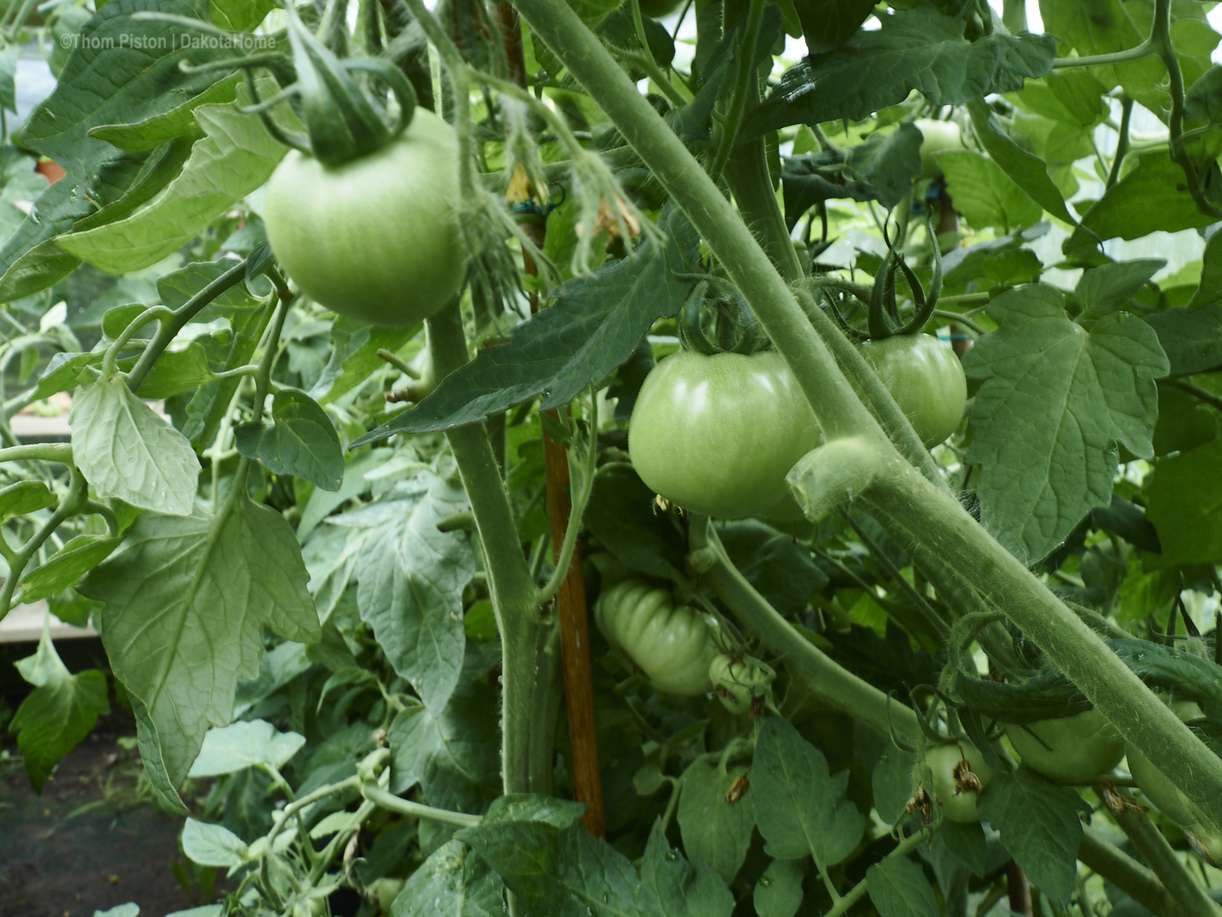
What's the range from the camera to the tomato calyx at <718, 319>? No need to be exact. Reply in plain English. The distance between the lens and the tomato calyx at <718, 319> is 0.42 m.
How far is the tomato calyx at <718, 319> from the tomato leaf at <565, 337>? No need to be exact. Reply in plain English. The distance of the tomato calyx at <718, 319> from the tomato leaf at <565, 337> is about 0.09 m.
